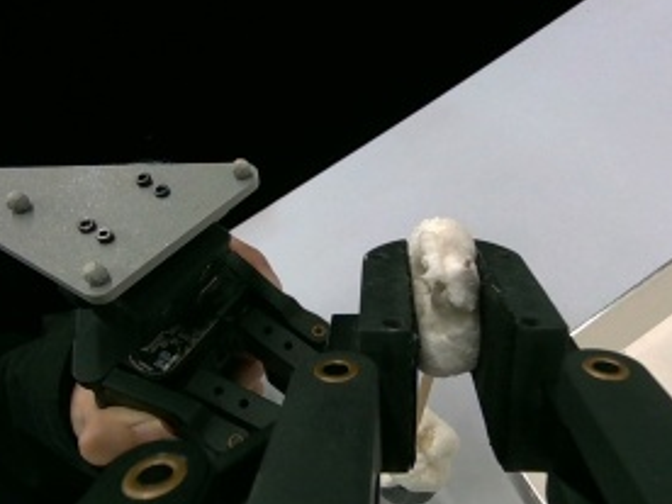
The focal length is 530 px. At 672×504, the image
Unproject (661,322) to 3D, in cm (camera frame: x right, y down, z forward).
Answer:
(12.9, 2.8, 19.7)

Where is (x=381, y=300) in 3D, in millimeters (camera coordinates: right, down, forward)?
(8, 8, 86)

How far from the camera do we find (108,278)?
151 millimetres

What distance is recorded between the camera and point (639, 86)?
328 mm

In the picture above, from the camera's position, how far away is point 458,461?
0.21 metres

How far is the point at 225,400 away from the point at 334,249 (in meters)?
0.22

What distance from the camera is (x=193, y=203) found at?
0.16 m

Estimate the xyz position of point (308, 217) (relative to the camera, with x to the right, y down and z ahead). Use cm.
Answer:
(-2.2, -2.8, 44.5)

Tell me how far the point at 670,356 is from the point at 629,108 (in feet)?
0.64

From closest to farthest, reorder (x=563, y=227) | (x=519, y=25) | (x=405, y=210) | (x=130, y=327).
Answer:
(x=130, y=327), (x=563, y=227), (x=405, y=210), (x=519, y=25)

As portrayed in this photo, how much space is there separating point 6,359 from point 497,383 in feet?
1.06

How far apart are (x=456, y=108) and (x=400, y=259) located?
37.5 centimetres

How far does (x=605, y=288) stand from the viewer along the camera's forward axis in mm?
227

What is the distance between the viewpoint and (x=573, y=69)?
15.45 inches

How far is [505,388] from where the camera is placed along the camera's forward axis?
0.262ft

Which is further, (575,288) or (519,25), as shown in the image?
(519,25)

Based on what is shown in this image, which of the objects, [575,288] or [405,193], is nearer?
[575,288]

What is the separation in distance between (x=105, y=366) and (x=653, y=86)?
1.123ft

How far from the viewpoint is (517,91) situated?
41.5cm

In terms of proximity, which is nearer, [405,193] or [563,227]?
[563,227]

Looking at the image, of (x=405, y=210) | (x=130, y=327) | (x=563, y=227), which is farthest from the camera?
(x=405, y=210)

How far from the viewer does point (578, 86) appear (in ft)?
1.21

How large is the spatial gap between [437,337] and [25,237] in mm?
127
